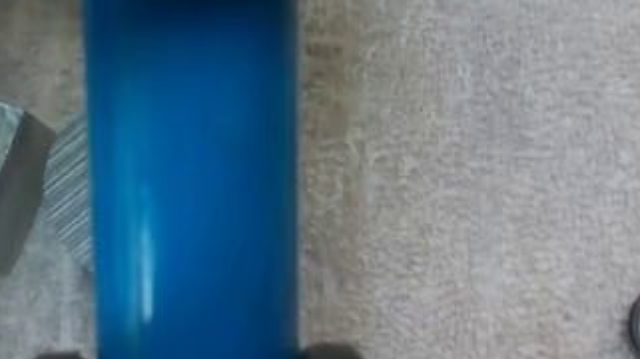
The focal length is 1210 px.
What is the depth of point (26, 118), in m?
0.31
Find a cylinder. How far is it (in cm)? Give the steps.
Location: (196, 170)
Edge pixels: (90, 202), (294, 202)
Apparent span = 294 - 90 = 204 px
True span ~ 1.5 cm
Depth = focal length * true span / apparent span = 1210 * 1.5 / 204 = 8.9 cm
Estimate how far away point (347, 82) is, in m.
0.31
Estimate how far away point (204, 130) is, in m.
0.08
